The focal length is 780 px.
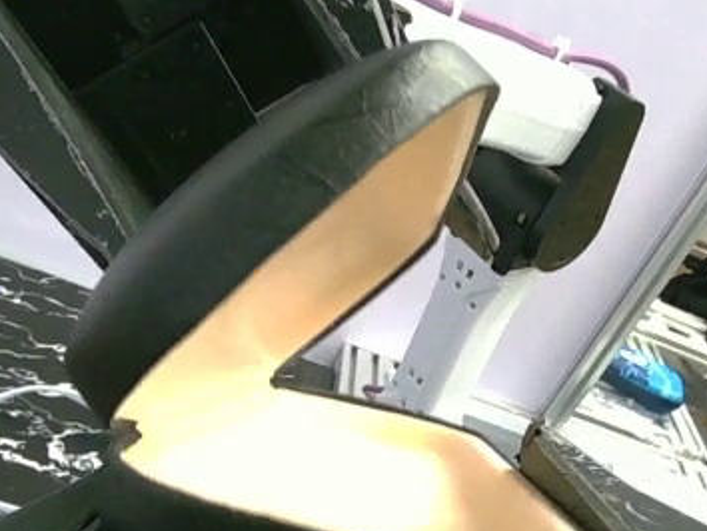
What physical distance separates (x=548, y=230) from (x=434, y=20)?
18.1 cm

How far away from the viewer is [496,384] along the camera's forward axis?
102.7 centimetres

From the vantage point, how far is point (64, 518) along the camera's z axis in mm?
93

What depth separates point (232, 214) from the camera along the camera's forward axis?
0.089 meters

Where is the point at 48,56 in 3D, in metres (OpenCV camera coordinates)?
(-0.069, -0.047, 0.181)

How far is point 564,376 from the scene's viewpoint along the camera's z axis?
1018 millimetres

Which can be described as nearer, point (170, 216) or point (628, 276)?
point (170, 216)

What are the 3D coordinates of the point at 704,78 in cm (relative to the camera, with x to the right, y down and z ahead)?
(37.3, -19.8, 84.0)

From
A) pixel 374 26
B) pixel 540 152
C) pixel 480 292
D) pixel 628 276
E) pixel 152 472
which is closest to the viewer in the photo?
pixel 152 472

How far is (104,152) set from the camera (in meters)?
0.177

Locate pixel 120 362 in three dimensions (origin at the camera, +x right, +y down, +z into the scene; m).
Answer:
(-0.027, 0.011, 0.090)

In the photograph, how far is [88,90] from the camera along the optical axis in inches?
7.23

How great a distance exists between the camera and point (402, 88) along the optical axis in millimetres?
96

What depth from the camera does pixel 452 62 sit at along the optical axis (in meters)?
0.104

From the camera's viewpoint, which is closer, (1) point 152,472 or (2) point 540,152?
(1) point 152,472

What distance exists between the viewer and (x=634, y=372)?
1.163 metres

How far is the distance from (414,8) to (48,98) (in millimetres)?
218

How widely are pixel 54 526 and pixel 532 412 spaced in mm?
1007

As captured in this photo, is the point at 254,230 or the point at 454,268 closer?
the point at 254,230

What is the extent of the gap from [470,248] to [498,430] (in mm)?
490

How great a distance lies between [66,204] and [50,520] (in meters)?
0.097

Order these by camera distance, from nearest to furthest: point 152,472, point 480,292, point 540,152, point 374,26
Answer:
1. point 152,472
2. point 374,26
3. point 540,152
4. point 480,292

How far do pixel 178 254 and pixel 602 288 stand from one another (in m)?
0.928
